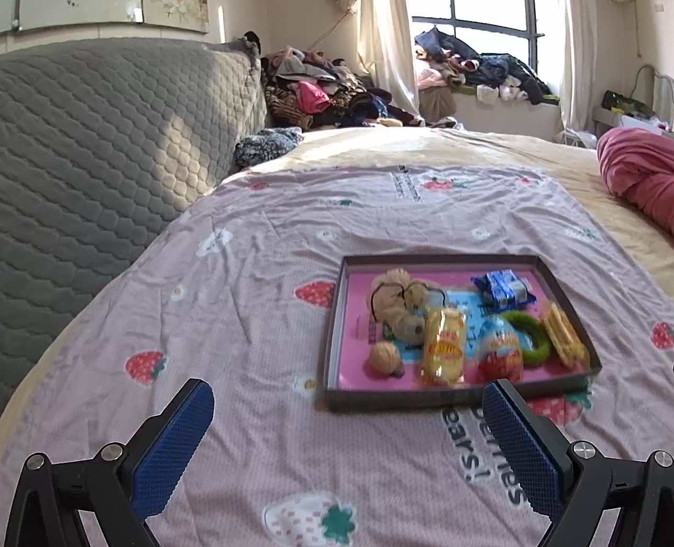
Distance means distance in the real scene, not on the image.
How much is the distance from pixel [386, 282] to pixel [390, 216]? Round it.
~0.28m
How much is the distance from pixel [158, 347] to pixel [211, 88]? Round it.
~1.07m
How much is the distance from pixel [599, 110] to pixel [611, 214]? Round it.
~2.60m
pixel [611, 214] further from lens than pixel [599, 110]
no
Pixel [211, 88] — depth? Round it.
~1.03m
